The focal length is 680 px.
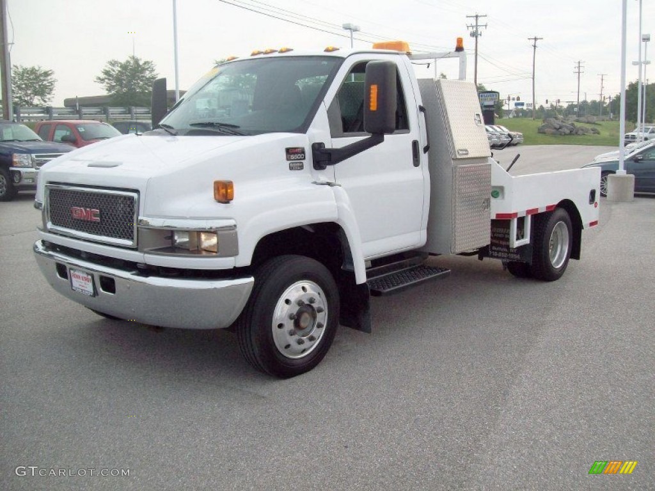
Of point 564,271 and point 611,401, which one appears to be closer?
point 611,401

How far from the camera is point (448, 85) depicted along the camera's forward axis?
623 centimetres

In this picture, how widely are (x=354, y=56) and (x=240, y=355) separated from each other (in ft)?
8.33

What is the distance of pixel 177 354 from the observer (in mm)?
5297

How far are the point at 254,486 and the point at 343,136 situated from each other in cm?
276

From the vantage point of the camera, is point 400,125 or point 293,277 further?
point 400,125

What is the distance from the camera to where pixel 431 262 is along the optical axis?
8523 millimetres

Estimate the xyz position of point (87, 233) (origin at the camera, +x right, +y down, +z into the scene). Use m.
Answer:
(-1.66, -0.09, 4.71)

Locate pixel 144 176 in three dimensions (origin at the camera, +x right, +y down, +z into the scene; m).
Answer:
(-1.15, -0.43, 4.29)

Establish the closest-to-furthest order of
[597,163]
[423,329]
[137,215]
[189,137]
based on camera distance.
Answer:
[137,215], [189,137], [423,329], [597,163]

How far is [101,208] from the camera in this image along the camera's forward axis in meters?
4.58

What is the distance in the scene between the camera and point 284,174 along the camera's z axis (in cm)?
477

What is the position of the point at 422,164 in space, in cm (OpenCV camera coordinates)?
(84, -71, 599)

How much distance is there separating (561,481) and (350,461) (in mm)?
1086

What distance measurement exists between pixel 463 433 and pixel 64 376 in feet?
9.17

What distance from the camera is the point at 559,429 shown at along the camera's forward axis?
403 cm

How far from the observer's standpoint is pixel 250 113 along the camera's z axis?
5.23 meters

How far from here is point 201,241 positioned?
421 cm

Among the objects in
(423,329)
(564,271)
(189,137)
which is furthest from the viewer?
(564,271)

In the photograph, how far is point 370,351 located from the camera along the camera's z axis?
542 centimetres

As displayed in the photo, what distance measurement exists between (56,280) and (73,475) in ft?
6.23

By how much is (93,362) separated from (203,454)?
5.83 feet

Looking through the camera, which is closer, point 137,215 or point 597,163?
point 137,215
